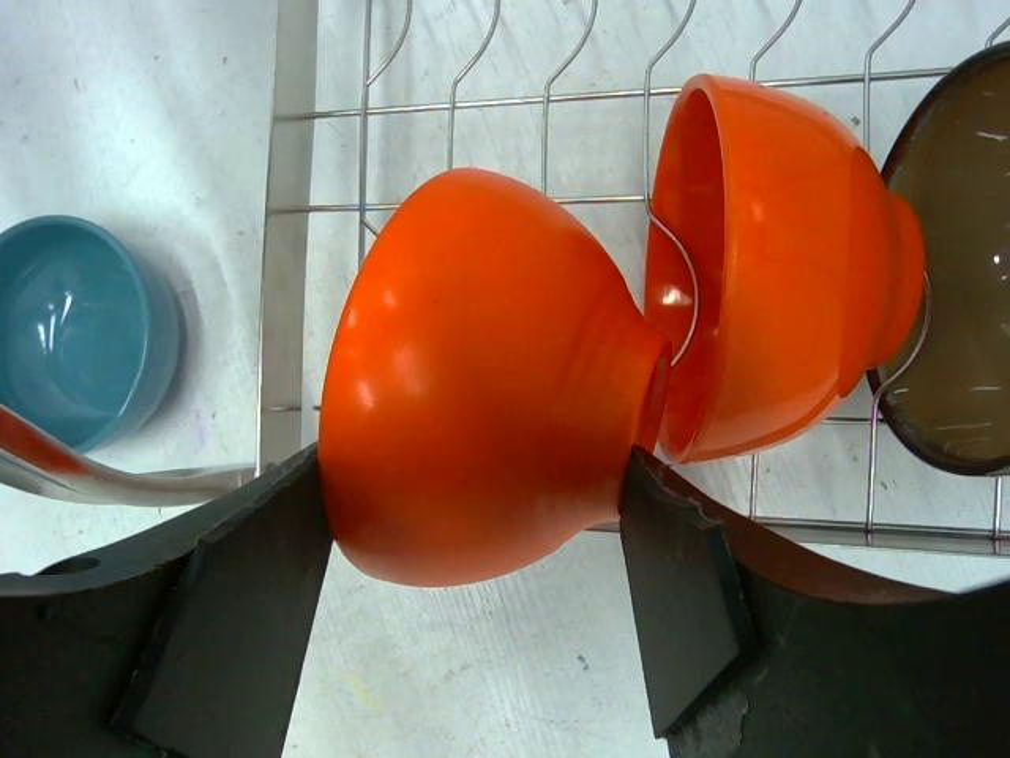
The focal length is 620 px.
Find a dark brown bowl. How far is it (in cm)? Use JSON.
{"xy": [955, 300], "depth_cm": 19.9}
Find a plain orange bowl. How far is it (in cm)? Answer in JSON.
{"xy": [474, 371], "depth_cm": 12.1}
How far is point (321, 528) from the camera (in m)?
0.133
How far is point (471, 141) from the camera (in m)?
0.294
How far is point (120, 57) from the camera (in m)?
0.337
